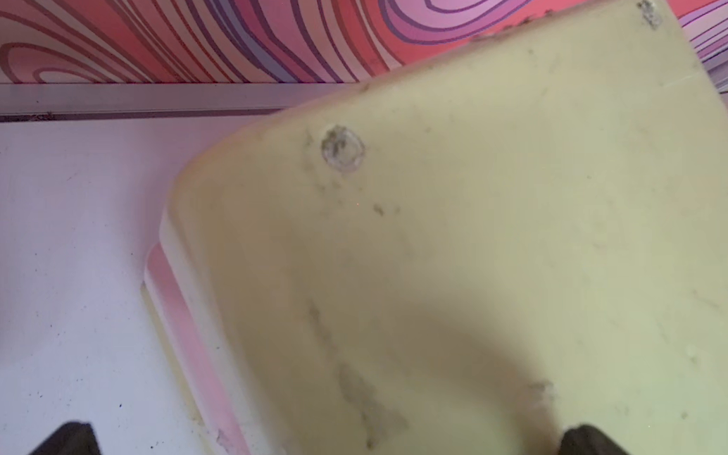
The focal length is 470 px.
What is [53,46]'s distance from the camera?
0.902 feet

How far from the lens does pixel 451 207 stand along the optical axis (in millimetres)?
108

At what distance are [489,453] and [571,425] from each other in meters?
0.022

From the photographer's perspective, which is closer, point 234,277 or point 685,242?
point 234,277

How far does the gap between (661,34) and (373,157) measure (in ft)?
0.374

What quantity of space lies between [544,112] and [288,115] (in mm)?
69

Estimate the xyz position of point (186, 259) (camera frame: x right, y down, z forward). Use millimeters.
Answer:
(-34, 5, 90)

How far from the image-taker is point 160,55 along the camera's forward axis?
12.21 inches

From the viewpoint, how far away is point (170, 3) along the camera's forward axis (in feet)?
0.893

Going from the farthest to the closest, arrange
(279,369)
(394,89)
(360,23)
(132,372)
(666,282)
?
(360,23), (132,372), (666,282), (394,89), (279,369)

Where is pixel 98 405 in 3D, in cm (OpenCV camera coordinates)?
(-14.7, 9.1, 26.1)

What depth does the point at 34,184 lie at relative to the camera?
10.67 inches

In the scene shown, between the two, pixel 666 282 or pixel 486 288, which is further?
pixel 666 282

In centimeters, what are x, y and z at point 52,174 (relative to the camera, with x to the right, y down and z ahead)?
(-19.1, -3.1, 27.6)

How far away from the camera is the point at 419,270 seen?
0.336 feet

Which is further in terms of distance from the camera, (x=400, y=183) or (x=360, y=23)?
(x=360, y=23)

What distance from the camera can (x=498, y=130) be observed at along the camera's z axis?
0.388ft

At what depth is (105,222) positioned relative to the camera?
28.3 cm

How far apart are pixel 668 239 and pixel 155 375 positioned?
26.0 cm

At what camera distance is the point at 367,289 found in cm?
9.6

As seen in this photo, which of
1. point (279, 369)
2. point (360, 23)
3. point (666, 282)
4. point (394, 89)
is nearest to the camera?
point (279, 369)

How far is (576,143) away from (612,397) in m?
0.059

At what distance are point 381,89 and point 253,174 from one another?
0.119 ft
